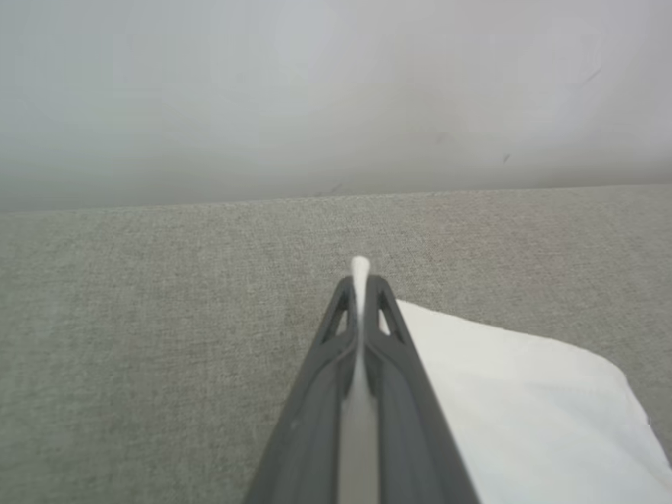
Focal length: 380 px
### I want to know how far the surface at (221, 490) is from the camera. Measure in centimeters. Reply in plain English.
Maybe 9.9 centimetres.

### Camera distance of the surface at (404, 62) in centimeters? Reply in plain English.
Its depth is about 24.1 centimetres.

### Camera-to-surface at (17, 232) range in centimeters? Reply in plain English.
15.4 centimetres from the camera.

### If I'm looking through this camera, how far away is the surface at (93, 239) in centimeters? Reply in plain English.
Somewhere near 15.5 centimetres.

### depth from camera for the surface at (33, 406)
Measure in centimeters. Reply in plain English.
Somewhere near 10.7 centimetres.

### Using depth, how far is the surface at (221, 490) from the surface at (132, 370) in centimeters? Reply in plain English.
They're about 4.6 centimetres apart.

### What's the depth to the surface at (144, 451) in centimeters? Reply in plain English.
Maybe 10.3 centimetres.

